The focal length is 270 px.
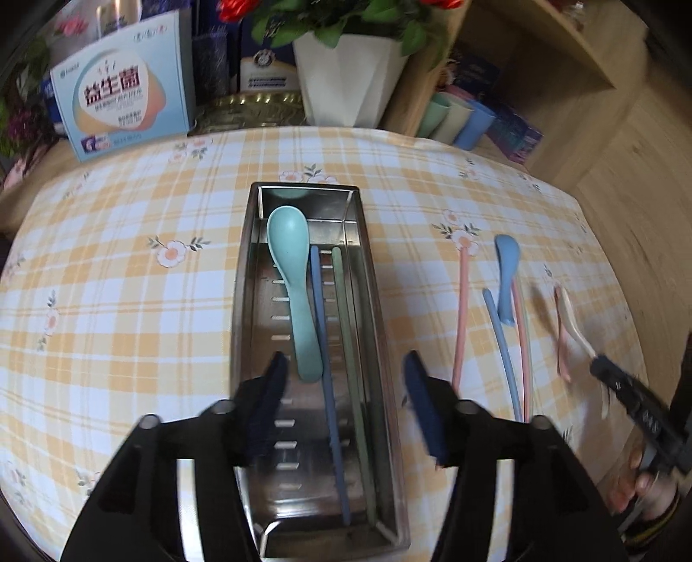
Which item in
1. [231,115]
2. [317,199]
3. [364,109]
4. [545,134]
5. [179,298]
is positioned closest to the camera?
[179,298]

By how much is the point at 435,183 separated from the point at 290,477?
373 millimetres

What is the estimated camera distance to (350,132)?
34.4 cm

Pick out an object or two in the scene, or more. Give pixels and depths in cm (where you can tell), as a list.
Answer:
- white flowerpot (350, 78): 26.8 cm
- teal spoon (290, 268): 20.8 cm
- blue chopstick (327, 368): 19.0 cm
- green chopstick (353, 368): 19.4 cm
- light blue box (126, 87)
- steel utensil tray (246, 276): 17.3 cm

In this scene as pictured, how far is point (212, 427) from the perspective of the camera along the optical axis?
0.063m

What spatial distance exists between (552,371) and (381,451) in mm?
231

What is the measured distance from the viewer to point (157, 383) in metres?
0.155

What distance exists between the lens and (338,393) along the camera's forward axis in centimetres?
18.3

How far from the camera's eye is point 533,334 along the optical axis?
0.803 feet

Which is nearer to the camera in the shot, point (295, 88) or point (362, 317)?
point (362, 317)

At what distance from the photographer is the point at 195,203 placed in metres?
0.242

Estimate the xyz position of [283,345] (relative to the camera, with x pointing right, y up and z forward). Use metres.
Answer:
(-0.045, -0.043, 0.192)

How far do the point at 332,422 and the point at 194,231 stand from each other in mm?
209

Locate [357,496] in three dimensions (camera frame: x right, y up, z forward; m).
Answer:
(0.009, -0.148, 0.147)

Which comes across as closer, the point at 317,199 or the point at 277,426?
the point at 277,426

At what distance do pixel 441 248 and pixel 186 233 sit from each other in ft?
0.865

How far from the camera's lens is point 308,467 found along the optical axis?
0.499 ft

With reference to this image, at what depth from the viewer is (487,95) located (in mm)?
518
